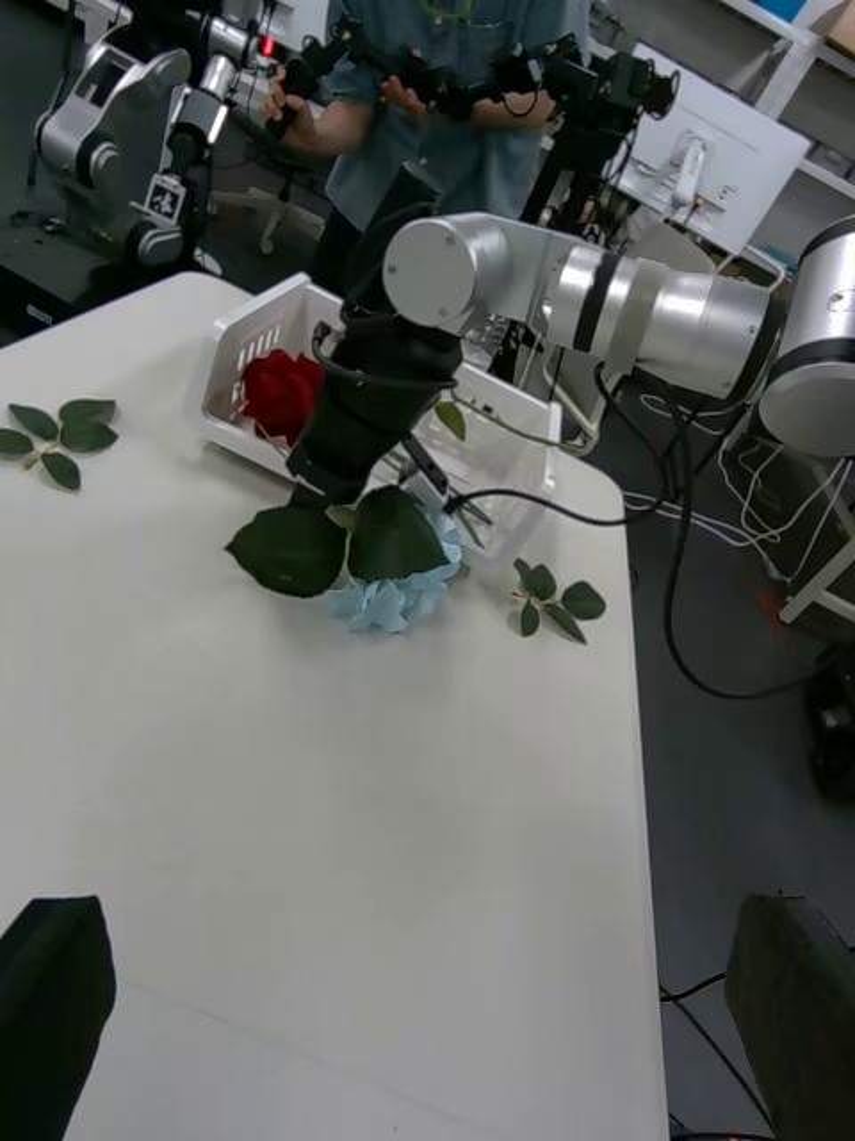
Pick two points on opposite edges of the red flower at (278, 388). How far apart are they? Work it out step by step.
Physical span ≈ 9.4 cm
Edge pixels: (261, 436), (290, 355)
Span in the image = sqrt((290 - 261)^2 + (436 - 355)^2) = 86 px
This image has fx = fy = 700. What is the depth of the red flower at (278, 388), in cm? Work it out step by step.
Depth = focal length * physical span / span in the image = 700 * 9.4 / 86 = 76.5 cm
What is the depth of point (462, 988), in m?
0.416
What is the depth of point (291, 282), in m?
0.812
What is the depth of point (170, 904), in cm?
38.6
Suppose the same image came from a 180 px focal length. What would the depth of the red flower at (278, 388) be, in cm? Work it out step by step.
Depth = focal length * physical span / span in the image = 180 * 9.4 / 86 = 19.7 cm
